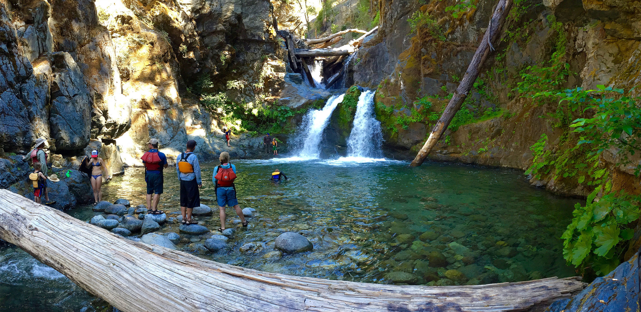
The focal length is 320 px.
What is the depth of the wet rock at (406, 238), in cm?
580.5
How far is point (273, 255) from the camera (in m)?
5.23
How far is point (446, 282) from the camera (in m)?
4.30
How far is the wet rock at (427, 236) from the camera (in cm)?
587.5
